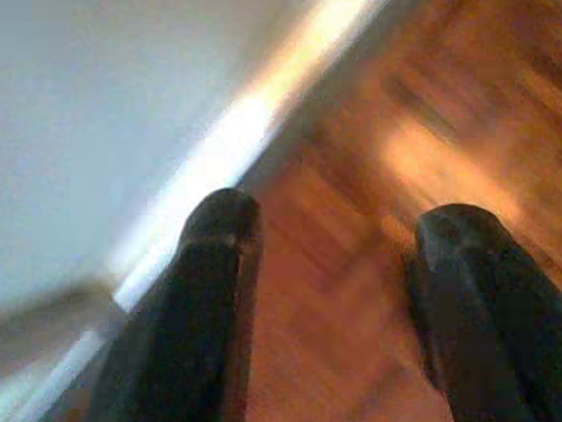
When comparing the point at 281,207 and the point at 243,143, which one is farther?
the point at 281,207

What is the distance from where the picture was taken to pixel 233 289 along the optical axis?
0.226 ft

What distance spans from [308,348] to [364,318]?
0.300ft

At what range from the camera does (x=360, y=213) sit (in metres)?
0.685

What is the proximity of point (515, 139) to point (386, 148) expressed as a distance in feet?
0.565

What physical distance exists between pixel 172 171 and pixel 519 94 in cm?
46.1

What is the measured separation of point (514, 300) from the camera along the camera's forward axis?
0.219 ft

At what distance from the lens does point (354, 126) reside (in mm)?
678

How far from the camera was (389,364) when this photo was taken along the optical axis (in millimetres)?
689

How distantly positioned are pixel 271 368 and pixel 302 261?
0.534 feet

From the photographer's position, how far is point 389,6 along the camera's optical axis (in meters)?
0.586

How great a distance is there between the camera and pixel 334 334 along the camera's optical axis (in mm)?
702

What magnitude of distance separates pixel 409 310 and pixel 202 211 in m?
0.632

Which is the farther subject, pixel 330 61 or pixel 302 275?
pixel 302 275

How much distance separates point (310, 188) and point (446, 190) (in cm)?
18.8

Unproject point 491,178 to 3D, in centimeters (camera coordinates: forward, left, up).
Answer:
(65.1, -28.5, 4.4)

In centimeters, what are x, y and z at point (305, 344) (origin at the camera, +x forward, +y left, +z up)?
(71.0, -3.5, -19.0)

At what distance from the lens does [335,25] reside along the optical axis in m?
0.554

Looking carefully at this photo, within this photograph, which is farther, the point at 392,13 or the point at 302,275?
the point at 302,275

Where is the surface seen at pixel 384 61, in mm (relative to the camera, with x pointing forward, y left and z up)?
(666, -143, 206)

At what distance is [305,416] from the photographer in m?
0.716
